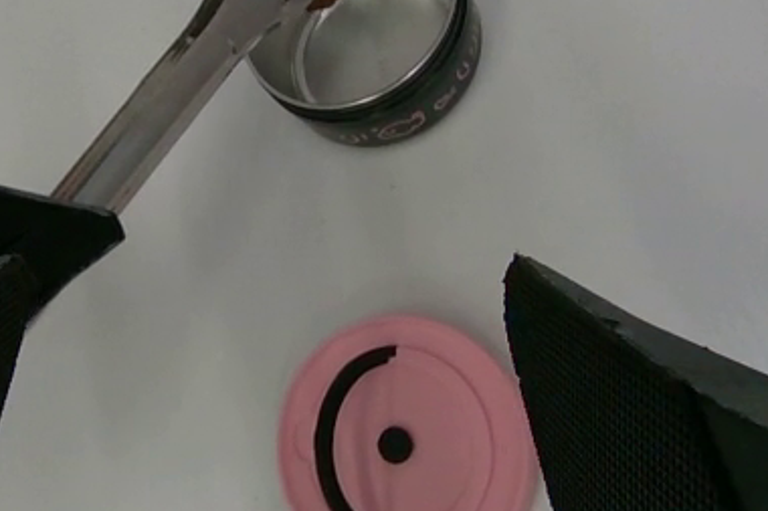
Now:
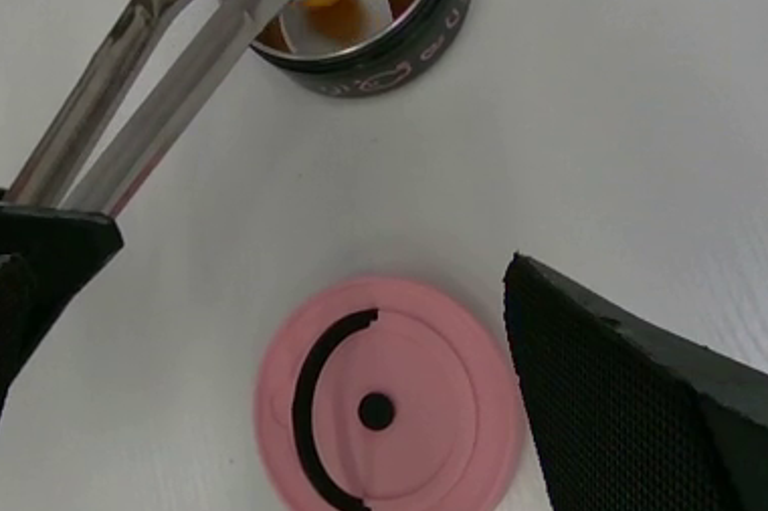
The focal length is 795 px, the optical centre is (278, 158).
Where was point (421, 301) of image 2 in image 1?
[437, 338]
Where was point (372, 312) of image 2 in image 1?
[391, 348]
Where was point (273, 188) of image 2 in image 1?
[296, 233]
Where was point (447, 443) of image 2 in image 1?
[464, 475]
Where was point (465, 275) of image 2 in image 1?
[480, 314]
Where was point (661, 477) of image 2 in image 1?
on the gripper
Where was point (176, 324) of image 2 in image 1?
[203, 363]
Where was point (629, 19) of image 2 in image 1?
[631, 70]
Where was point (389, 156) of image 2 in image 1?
[406, 201]
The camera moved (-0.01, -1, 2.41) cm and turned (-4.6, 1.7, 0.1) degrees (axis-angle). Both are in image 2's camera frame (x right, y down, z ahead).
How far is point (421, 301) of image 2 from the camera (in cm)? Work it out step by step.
Same point in image 1: (437, 338)
Lens distortion: small
Corrected for the turn = (437, 338) rotated by (4.6, -1.7, -0.1) degrees = (411, 271)
Shift in y = 271 − 301 = -30 px
Pixels from centre = 271 − 158 = 113 px
Depth = (focal length × move down − pixels from centre × move ahead) / shift = (795 × (-1) − 113 × 2.41) / (-30) = (-795 − 272.33) / (-30) = -1067.33 / (-30) = 35.6 cm
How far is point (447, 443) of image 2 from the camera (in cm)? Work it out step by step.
Same point in image 1: (464, 475)
Lens distortion: small
Corrected for the turn = (464, 475) rotated by (4.6, -1.7, -0.1) degrees = (435, 401)
Shift in y = 401 − 443 = -42 px
Pixels from centre = 401 − 158 = 243 px
Depth = (focal length × move down − pixels from centre × move ahead) / shift = (795 × (-1) − 243 × 2.41) / (-42) = (-795 − 585.63) / (-42) = -1380.63 / (-42) = 32.9 cm
